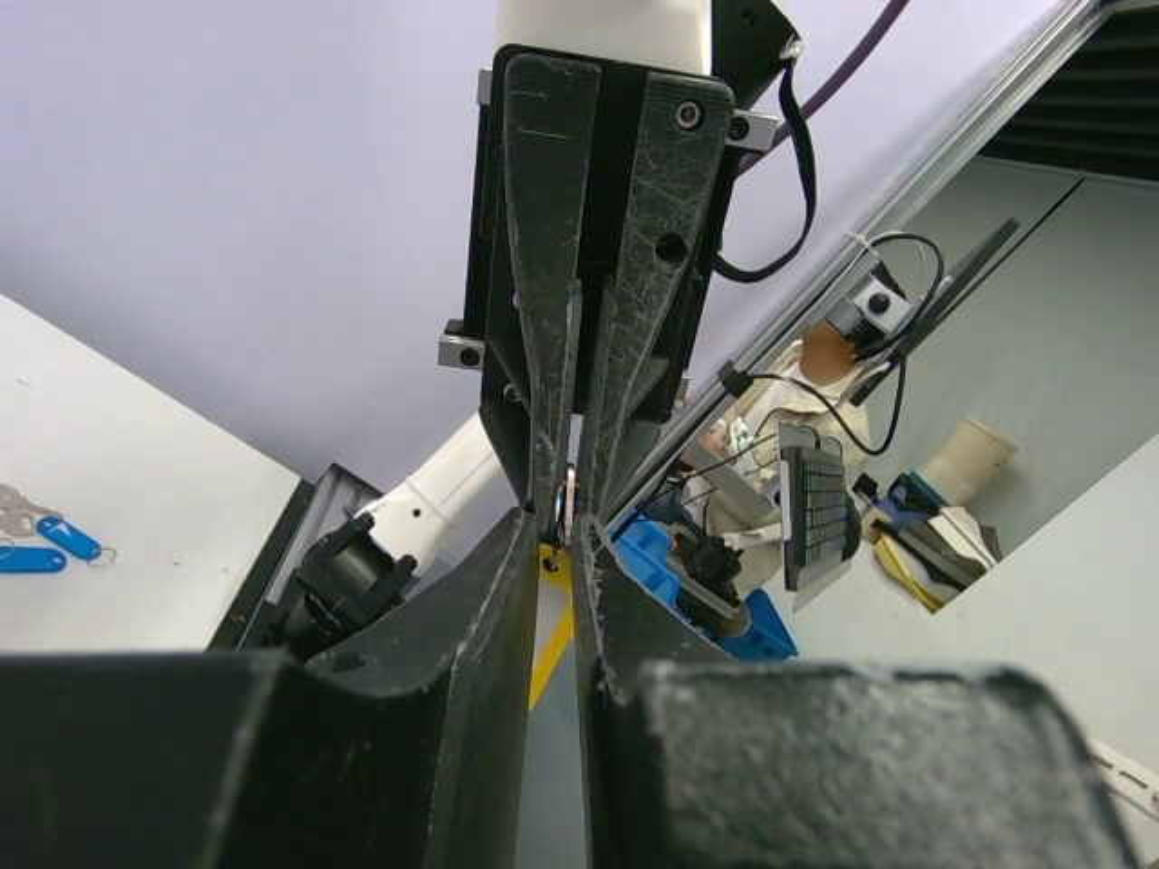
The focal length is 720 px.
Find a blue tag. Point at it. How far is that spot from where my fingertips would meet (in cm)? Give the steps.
Where the fingertips would meet: pixel (551, 524), depth: about 14.9 cm
Blue tag: pixel (55, 529), depth: about 53.5 cm
Forward = object depth - fingertip depth = 53.5 - 14.9 = 38.6 cm
Right of the fingertips: about -39.1 cm
Down from the fingertips: about 4.9 cm
Total distance = sqrt(forward^2 + right^2 + down^2) = sqrt(38.6^2 + (-39.1)^2 + 4.9^2) = 55.2 cm
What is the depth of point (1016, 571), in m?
2.234
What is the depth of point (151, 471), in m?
0.652
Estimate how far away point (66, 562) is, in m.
0.524
